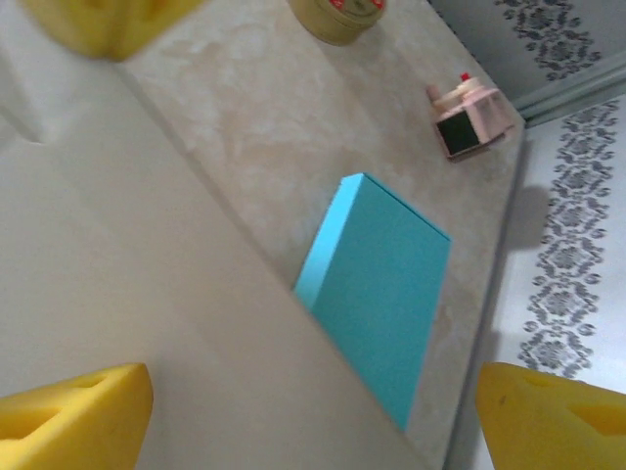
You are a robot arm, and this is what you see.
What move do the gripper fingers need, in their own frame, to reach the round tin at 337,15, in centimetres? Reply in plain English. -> I'd say 2.4 cm right, 10.5 cm up and 34.1 cm forward.
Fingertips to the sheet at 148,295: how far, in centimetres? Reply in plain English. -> 5.0 cm from the fingertips.
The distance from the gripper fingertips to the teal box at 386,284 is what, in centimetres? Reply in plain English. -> Estimated at 25.7 cm.
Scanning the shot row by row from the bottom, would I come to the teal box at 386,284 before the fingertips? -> No.
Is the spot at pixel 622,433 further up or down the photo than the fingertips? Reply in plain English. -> In the photo, the spot at pixel 622,433 appears further down.
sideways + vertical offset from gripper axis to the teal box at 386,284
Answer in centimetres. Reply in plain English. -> To line the gripper up with the teal box at 386,284 in its own frame, it should move 6.6 cm right and 11.2 cm down.
